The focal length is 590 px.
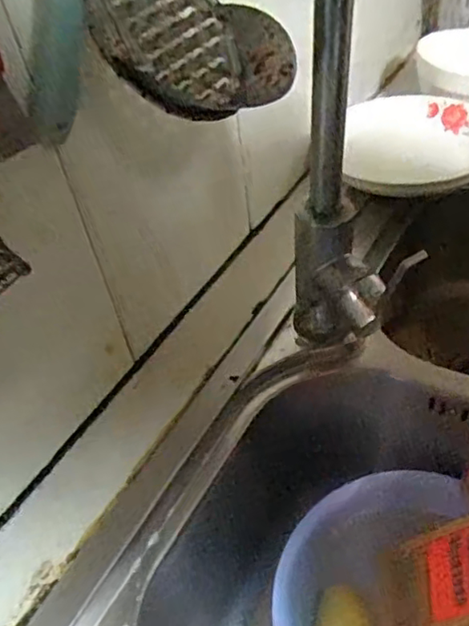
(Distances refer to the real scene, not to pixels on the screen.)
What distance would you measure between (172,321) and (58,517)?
180mm

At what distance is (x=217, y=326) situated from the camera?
73.3cm

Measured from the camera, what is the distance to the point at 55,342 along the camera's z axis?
0.407 meters

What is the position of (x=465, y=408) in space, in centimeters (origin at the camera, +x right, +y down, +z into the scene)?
(19.1, 7.9, 45.7)

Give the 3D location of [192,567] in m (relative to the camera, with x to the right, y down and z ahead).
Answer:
(-0.034, 0.221, 0.498)

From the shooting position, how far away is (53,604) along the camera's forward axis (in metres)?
0.352

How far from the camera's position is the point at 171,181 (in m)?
0.470

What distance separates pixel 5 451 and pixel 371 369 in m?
0.276

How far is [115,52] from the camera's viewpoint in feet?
1.198

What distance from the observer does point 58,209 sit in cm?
37.7

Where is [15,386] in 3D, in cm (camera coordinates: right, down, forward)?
(-12.7, 4.9, 38.8)

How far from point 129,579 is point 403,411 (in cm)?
27.0

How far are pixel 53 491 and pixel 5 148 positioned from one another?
0.211m

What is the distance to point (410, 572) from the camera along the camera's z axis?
0.461 m

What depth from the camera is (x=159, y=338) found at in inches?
19.91

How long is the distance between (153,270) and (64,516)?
186mm

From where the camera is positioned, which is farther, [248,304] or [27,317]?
[248,304]

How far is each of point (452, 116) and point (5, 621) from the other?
638 millimetres

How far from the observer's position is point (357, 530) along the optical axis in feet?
1.596
